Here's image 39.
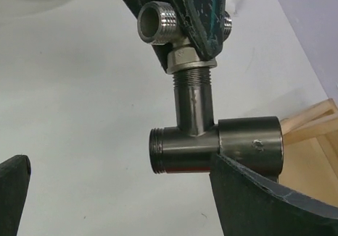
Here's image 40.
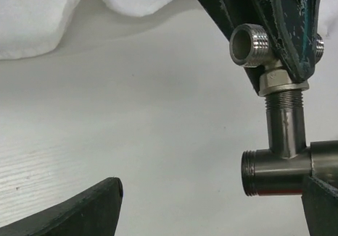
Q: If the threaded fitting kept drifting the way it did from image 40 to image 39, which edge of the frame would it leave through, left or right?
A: left
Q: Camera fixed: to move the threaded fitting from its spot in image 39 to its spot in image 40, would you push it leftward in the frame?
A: no
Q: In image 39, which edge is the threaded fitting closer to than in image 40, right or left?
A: left
